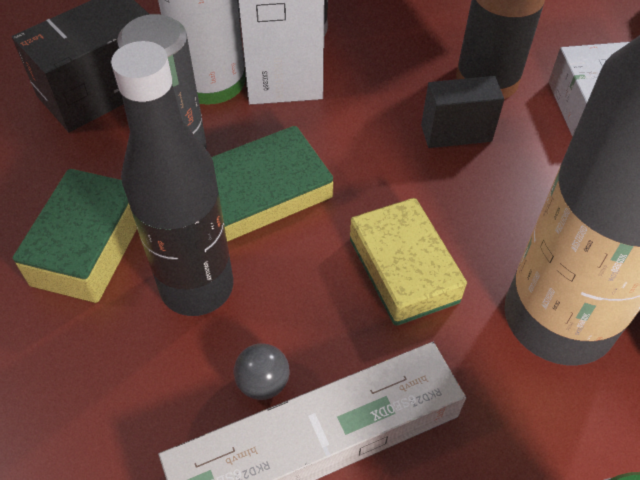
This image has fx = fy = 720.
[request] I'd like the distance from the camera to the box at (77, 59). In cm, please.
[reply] About 62.9 cm
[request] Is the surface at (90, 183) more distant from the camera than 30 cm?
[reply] Yes
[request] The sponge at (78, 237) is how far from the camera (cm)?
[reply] About 55.7 cm
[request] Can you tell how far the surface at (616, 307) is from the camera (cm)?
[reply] About 47.1 cm
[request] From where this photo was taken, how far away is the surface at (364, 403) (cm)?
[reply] About 48.4 cm
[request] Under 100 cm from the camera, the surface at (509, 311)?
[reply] Yes
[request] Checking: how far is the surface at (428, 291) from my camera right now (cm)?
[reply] About 54.3 cm
